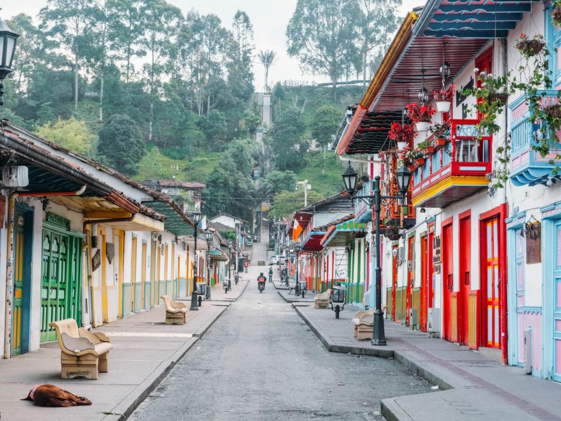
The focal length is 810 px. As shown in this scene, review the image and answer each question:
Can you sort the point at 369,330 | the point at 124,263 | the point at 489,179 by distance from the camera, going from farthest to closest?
the point at 124,263, the point at 369,330, the point at 489,179

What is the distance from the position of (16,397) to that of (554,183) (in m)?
6.97

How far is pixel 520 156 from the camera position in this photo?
1030cm

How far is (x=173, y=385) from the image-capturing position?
10791 mm

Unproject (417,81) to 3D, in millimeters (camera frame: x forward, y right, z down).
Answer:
(17247, 2903, -2746)

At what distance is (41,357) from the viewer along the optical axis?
12.9 meters

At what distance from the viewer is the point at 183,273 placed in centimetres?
4526

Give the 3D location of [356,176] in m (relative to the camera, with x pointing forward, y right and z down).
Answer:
(15.87, 1.48, -0.66)

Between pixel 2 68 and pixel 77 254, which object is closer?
pixel 2 68

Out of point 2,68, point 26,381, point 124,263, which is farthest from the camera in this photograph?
point 124,263

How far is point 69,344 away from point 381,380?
4406 mm

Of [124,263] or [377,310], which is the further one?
[124,263]

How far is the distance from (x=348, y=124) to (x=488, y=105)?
12.7m

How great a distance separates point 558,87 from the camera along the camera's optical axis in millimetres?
10519

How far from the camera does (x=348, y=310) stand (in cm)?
3129

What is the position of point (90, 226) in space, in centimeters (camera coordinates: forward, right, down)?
(1935, -453, 38)

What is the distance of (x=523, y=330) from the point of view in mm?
11949

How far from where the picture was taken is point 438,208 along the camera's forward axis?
1826cm

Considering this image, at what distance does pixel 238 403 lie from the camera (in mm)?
9266

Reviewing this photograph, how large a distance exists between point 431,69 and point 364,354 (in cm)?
585

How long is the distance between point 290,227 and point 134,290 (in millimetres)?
39649

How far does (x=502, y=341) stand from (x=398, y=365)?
1.79 m

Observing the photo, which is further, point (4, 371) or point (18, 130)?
point (18, 130)
